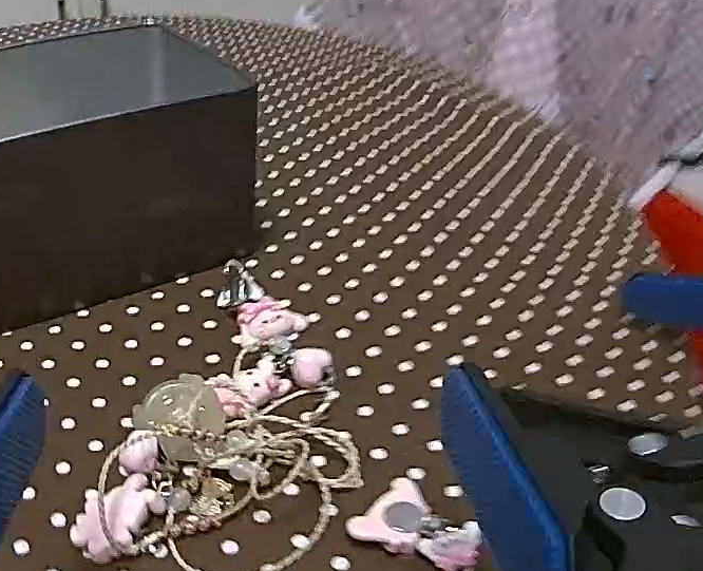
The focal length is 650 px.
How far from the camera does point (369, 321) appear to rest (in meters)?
0.22

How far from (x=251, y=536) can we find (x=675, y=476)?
9.8 cm

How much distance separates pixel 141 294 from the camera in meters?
0.21

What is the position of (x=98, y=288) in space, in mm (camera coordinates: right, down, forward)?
(-83, 2, 206)

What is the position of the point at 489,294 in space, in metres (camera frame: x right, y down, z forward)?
(0.051, 0.004, 0.239)

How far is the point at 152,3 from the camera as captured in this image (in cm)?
94.8

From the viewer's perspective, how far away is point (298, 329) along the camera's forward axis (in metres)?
0.21

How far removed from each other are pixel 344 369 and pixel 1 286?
110 millimetres

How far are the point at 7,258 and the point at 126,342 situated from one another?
46 millimetres

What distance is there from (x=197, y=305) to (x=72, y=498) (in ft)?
0.28

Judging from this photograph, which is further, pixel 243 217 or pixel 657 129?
pixel 657 129

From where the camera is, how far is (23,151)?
0.533ft

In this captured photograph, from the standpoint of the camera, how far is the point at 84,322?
0.661ft

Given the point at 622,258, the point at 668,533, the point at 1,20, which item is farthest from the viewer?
the point at 1,20

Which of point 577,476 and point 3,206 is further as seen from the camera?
point 3,206

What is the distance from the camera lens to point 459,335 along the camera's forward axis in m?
0.22

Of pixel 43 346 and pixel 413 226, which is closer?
pixel 43 346

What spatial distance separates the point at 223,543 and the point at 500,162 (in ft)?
0.78

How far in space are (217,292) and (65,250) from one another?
0.182ft

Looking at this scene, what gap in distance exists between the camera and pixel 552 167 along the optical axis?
32.3cm

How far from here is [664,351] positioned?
22.1 centimetres

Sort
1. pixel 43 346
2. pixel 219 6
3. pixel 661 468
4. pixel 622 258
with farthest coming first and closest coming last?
1. pixel 219 6
2. pixel 622 258
3. pixel 43 346
4. pixel 661 468

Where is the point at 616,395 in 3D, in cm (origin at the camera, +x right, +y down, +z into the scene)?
(8.9, 3.8, 20.3)
